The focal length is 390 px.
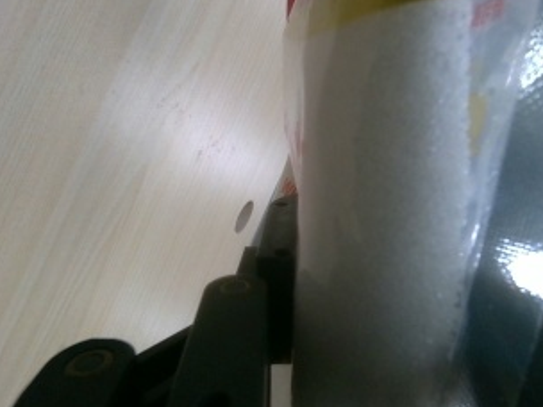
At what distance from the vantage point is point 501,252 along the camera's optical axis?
0.058 meters

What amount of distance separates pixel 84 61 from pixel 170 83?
0.248 ft

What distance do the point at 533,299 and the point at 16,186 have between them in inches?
8.89

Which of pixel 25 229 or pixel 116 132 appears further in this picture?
pixel 116 132

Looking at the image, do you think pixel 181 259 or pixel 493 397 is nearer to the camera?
pixel 493 397

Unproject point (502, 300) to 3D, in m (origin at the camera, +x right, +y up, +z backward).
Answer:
(0.037, -0.016, -0.059)

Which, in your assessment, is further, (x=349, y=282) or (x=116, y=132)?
(x=116, y=132)

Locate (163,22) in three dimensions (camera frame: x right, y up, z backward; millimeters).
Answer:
(-67, 114, -250)

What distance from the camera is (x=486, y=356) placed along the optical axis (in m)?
0.061

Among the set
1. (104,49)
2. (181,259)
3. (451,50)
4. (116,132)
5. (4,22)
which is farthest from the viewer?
(181,259)

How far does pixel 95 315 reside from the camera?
0.320 m

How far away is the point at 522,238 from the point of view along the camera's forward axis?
57 mm

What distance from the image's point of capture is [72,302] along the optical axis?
0.937ft

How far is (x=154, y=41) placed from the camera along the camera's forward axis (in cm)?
25.1

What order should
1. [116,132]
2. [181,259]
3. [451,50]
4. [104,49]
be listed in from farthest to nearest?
1. [181,259]
2. [116,132]
3. [104,49]
4. [451,50]

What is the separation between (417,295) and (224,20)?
30.2cm

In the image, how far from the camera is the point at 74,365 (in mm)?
62

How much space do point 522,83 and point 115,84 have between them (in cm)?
22.9

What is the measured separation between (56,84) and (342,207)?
7.54 inches

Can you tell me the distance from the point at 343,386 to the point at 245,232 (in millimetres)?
517

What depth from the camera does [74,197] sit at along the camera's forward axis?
0.244 m

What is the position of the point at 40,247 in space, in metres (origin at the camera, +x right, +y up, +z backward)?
(-0.132, -0.025, -0.237)

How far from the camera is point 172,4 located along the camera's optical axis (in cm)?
25.1
